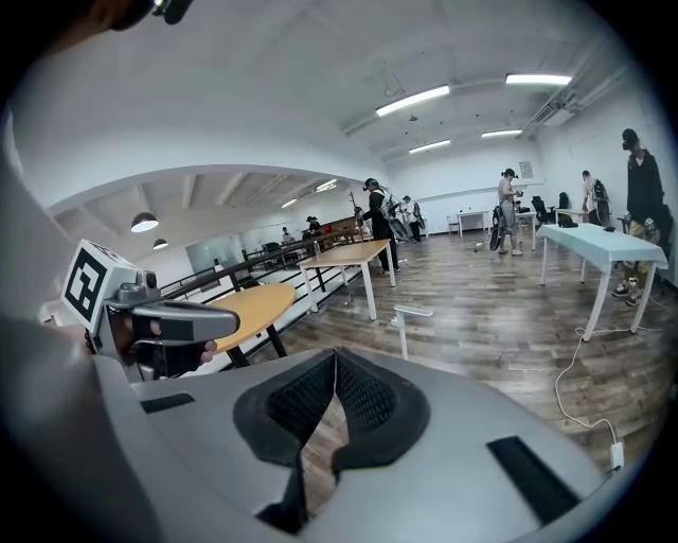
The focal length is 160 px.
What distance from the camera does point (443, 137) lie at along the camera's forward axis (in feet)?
11.777

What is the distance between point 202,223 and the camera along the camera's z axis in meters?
5.430

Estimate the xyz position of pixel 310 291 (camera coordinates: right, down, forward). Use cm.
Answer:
(-36.7, 29.8, 222.5)

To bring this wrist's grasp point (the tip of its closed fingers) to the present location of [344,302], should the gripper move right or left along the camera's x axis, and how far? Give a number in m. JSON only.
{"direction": "right", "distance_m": 0.125}

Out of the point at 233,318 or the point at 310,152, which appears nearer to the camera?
the point at 233,318

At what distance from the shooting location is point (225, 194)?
5055mm

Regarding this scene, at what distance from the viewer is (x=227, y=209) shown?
6056 millimetres

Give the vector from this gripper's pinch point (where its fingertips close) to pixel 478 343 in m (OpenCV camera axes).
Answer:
(1.177, 0.552, 0.893)

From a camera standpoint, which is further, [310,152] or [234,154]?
[310,152]

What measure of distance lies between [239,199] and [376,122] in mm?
6018

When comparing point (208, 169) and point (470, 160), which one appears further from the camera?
point (470, 160)

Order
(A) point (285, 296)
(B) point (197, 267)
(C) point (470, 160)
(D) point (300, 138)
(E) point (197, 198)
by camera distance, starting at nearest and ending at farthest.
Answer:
1. (A) point (285, 296)
2. (D) point (300, 138)
3. (C) point (470, 160)
4. (E) point (197, 198)
5. (B) point (197, 267)

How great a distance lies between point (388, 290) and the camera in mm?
2393

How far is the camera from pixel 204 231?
5555mm

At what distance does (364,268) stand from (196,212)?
24.430ft

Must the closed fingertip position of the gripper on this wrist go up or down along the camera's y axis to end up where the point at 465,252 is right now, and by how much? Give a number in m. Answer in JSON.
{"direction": "up", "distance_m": 0.426}

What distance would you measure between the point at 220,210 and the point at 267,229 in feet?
7.492

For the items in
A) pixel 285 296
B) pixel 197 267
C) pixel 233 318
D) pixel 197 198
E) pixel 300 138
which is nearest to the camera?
pixel 233 318

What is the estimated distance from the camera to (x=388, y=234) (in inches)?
107.25

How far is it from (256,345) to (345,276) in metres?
2.019

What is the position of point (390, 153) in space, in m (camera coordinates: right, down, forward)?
(1.877, -4.101, 4.740)

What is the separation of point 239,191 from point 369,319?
6.472 metres

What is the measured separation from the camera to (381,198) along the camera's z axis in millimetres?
2504

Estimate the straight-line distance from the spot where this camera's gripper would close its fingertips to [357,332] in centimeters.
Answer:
167.1

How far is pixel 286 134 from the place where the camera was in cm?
201.4

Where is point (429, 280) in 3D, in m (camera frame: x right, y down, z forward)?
(1.454, 0.165, 2.305)

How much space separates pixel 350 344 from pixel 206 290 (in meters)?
7.425
